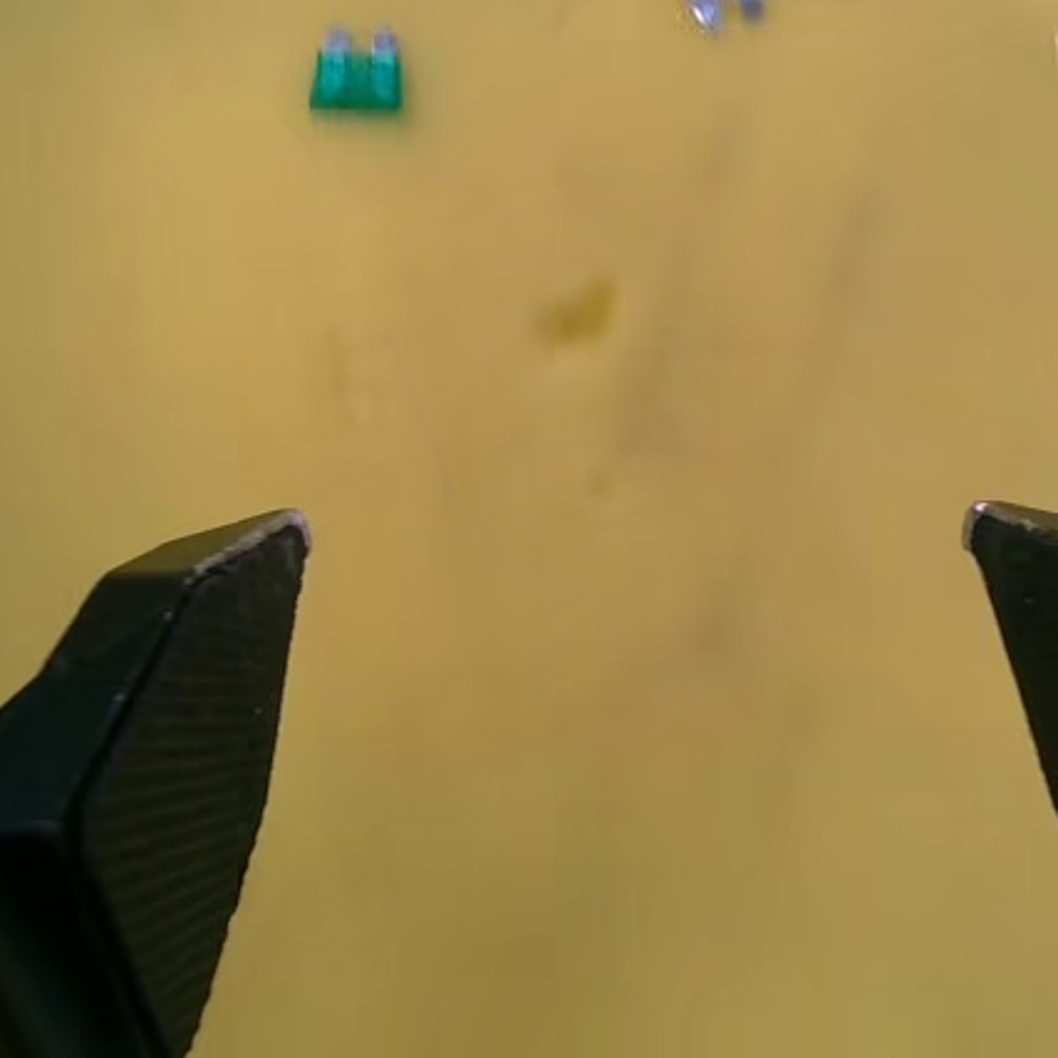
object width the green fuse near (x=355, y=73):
0.7in
